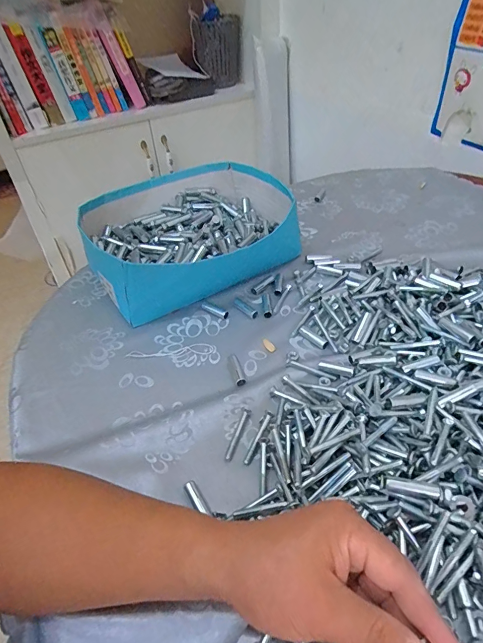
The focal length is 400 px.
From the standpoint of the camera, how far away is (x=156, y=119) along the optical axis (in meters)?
1.142

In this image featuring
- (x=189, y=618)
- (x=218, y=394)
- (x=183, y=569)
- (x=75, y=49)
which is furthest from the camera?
(x=75, y=49)

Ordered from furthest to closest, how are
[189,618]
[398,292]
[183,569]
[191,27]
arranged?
[191,27]
[398,292]
[189,618]
[183,569]

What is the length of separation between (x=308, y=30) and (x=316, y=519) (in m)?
1.279

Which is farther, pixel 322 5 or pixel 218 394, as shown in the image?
pixel 322 5

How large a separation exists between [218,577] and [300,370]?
242 millimetres

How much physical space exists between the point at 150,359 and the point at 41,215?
3.066 ft

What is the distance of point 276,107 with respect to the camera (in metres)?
1.260

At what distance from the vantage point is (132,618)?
0.287 metres

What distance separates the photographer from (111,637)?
0.279 meters

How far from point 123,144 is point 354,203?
737 mm

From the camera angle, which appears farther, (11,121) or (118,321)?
(11,121)

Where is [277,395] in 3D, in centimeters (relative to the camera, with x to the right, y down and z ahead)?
(3.8, 7.8, 41.7)

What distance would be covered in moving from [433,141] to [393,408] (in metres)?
0.733

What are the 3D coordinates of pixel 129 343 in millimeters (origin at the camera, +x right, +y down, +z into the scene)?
(-141, 28, 499)

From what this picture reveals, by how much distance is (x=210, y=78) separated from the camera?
1.210 m

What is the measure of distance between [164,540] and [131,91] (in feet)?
4.103

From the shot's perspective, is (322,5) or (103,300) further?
(322,5)

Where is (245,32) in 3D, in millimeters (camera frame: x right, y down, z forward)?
(12, -850, 1160)

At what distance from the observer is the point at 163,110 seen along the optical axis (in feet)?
3.753

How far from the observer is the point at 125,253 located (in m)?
0.564

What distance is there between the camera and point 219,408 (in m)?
0.411

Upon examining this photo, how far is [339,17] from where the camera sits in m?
1.021
